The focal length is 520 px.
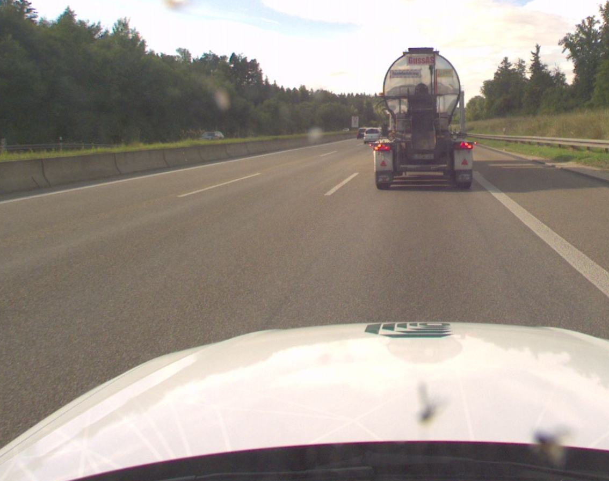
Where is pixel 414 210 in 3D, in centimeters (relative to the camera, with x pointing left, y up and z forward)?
(-203, 51, 936)

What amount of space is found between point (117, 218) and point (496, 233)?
6544 mm

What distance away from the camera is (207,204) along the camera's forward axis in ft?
37.0

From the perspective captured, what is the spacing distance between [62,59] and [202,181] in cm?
4019

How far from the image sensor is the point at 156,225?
9.13m

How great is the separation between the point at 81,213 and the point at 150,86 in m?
60.5

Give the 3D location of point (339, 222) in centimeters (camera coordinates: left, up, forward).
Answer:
(-62, 29, 857)

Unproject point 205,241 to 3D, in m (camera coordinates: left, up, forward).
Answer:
(1.29, 0.04, 7.74)

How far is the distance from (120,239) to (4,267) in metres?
1.53

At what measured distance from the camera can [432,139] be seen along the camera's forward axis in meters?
12.1

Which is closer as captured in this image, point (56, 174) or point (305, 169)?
point (56, 174)

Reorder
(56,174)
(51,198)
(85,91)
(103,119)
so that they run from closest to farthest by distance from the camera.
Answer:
(51,198)
(56,174)
(85,91)
(103,119)

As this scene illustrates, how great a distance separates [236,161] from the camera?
26234mm

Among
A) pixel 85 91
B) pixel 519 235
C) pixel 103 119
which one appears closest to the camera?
pixel 519 235

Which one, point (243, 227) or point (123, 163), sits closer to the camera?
point (243, 227)

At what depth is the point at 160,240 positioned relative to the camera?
793cm

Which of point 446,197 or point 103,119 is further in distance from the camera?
point 103,119

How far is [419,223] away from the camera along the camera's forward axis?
322 inches

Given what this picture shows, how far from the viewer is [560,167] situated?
57.7ft

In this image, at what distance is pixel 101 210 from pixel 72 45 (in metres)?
50.0

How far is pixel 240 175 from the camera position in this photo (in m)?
18.0

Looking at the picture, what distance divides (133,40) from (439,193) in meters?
61.3

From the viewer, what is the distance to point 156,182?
658 inches
